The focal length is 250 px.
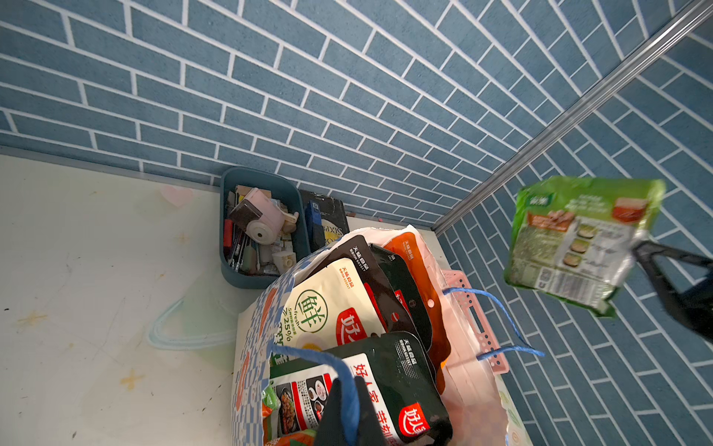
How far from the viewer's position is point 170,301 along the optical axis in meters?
0.394

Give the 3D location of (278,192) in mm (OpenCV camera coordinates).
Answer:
(-165, -99, 586)

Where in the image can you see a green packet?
(579, 243)

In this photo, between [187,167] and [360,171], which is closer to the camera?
[187,167]

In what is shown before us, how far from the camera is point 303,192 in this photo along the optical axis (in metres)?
0.644

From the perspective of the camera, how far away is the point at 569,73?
562 mm

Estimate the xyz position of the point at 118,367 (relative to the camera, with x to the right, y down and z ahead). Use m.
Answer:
(-0.303, 0.159, 0.327)

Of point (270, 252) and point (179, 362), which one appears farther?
point (270, 252)

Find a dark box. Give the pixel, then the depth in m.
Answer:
(328, 220), 0.627 m

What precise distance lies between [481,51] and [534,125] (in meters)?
0.316

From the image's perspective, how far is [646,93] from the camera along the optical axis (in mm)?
558

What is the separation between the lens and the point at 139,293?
38.0 cm

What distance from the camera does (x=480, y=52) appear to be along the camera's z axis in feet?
1.564

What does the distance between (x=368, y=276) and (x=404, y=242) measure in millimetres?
71

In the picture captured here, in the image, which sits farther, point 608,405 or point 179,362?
point 608,405

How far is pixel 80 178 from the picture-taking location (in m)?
0.423

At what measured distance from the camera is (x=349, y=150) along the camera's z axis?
589mm

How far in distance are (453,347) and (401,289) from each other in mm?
75

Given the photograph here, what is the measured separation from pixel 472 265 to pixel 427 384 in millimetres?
726
